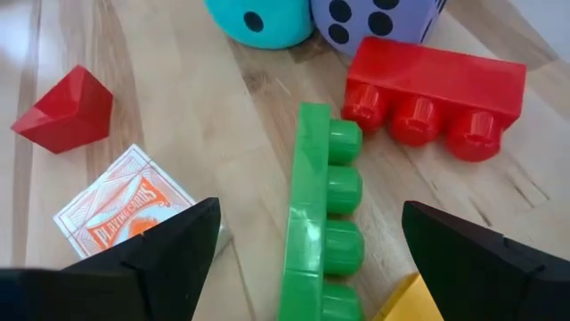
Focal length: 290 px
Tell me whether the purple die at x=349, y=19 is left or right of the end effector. right
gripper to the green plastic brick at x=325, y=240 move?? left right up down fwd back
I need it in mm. right: 9 millimetres, down: 30 millimetres, forward: 23 millimetres
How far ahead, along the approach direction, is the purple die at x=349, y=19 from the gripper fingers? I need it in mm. 121 millimetres
